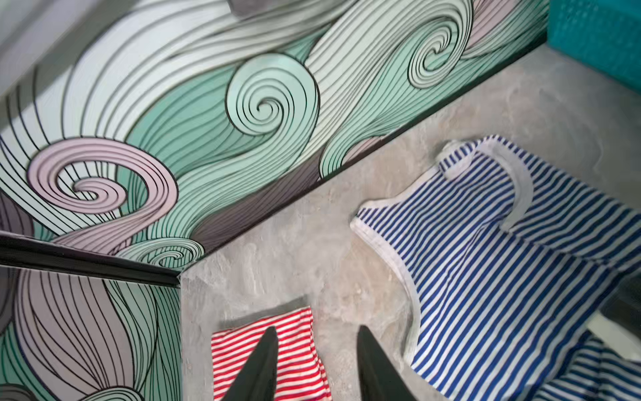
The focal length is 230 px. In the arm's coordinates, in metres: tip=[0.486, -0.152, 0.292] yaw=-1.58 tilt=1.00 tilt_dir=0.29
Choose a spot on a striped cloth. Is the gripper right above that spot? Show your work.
Striped cloth: pixel (301, 378)
Spot straight below the gripper: (396, 328)
Gap right in the image ≈ -0.142 m
Gap up in the image ≈ -0.059 m
Image right, in the arm's axes = (cos(yaw), sin(yaw)) = (cos(-1.58), sin(-1.58)) = (-0.009, -1.000)
Image up, in the arm's axes = (-sin(yaw), cos(yaw)) = (1.000, -0.009)
Move = gap right × image right + gap up × image up = -0.142 × (-0.009, -1.000) + (-0.059) × (1.000, -0.009) = (-0.058, 0.143) m
Target = tip + move = (0.486, -0.152) + (-0.058, 0.143) = (0.428, -0.009) m
Distance to move = √((-0.058)² + 0.143²) = 0.154 m
Lined up (within 0.02 m)? 0.154 ≥ 0.02, so no
